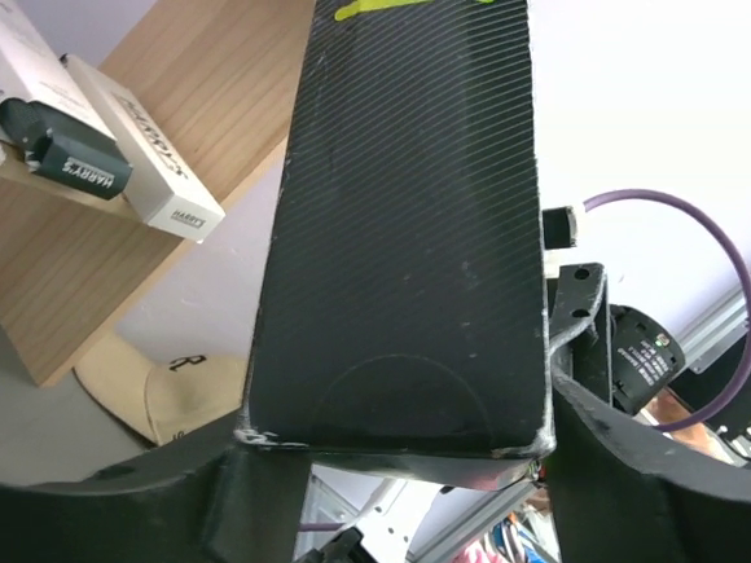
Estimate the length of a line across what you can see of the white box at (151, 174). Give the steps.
Actual size ≈ 17.3 cm
Edges: (63, 61), (201, 239)
Apparent size = √((201 − 63)² + (239 − 61)²) = 225 px
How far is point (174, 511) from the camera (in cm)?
6.5
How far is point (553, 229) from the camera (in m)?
0.286
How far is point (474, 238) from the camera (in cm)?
9.2
